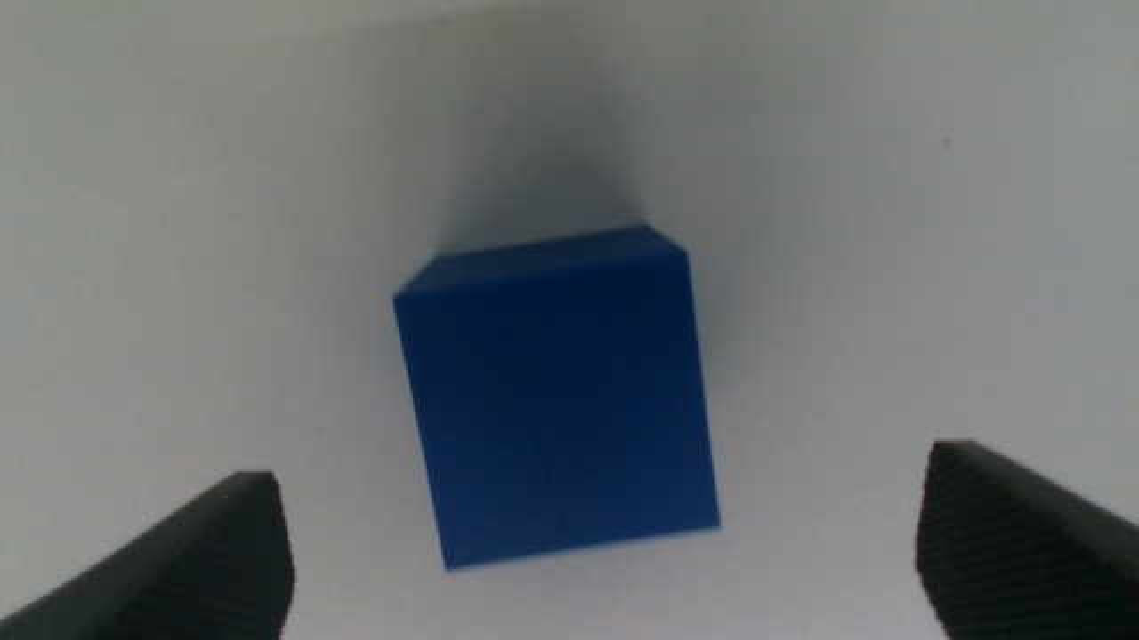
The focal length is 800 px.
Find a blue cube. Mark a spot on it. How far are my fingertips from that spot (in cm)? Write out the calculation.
Where the fingertips would meet: pixel (603, 517), depth ≈ 11.9 cm
Blue cube: pixel (561, 409), depth ≈ 13.7 cm
Ahead = object depth - fingertip depth = 13.7 - 11.9 = 1.8 cm
Right of the fingertips ≈ -0.7 cm
Down from the fingertips ≈ -1.4 cm
Total distance = √(ahead² + right² + down²) = √(1.8² + (-0.7)² + (-1.4)²) = 2.4 cm
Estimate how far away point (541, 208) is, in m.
0.177
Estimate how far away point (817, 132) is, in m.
0.177
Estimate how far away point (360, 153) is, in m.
0.175
